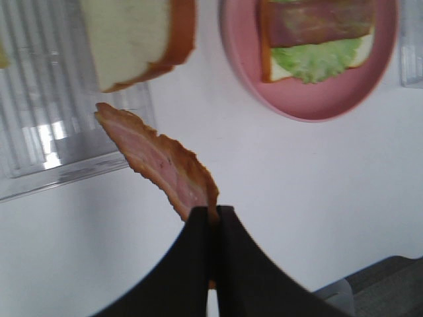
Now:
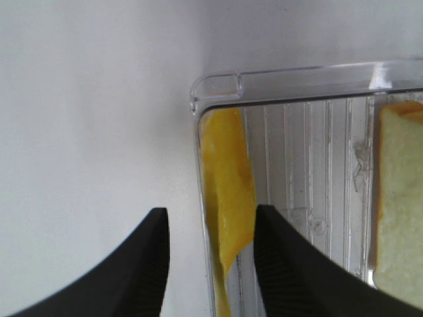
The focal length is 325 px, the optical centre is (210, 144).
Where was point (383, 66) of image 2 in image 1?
out of view
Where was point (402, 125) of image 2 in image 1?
out of view
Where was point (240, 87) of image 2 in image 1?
out of view
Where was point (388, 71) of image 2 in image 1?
out of view
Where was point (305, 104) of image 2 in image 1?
out of view
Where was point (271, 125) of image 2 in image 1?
out of view
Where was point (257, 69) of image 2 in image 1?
out of view
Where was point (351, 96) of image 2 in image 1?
out of view
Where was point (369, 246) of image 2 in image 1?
[90, 69]
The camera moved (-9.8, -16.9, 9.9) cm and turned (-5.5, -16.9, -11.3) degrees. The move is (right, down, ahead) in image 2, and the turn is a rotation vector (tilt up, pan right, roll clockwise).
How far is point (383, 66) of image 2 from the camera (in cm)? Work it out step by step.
In image 1: out of view, so can't triangulate
Estimated depth ≈ 17.8 cm
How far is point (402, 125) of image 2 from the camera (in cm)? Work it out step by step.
In image 1: out of view, so can't triangulate
Estimated depth ≈ 16.2 cm
